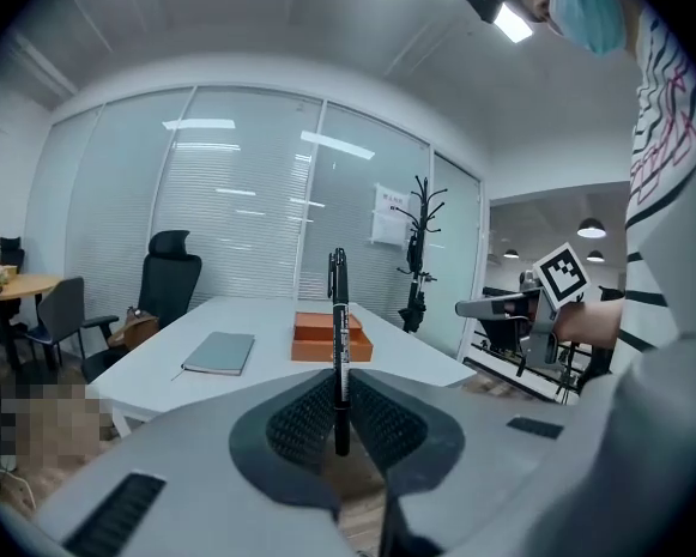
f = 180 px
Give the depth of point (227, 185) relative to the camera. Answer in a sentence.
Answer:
Point (227, 185) appears at a camera distance of 40.0 inches.
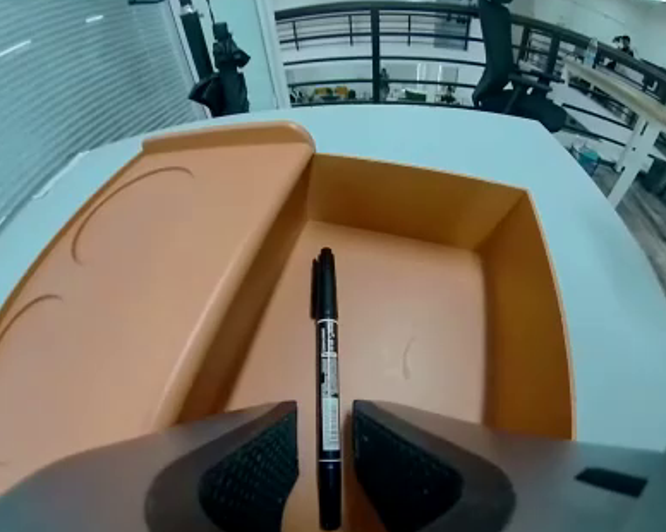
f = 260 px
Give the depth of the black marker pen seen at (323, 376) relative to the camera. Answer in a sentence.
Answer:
The black marker pen seen at (323, 376) appears at a camera distance of 4.8 inches.
